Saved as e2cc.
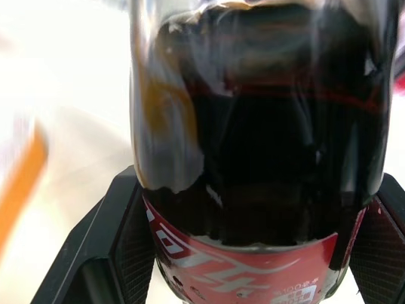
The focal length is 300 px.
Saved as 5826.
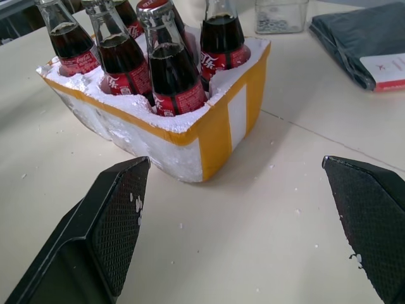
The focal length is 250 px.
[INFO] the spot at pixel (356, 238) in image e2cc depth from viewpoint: 7.2 centimetres
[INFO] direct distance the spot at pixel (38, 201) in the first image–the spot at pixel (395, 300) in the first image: 29.0 centimetres
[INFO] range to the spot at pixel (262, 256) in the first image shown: 5.7 centimetres
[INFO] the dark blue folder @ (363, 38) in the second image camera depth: 41.2 centimetres
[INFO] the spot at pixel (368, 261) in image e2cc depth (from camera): 6.8 centimetres
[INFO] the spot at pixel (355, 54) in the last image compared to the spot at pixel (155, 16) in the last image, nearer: The spot at pixel (155, 16) in the last image
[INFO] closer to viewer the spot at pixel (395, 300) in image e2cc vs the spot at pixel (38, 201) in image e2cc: The spot at pixel (395, 300) in image e2cc
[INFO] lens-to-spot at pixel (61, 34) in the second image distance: 29.2 centimetres
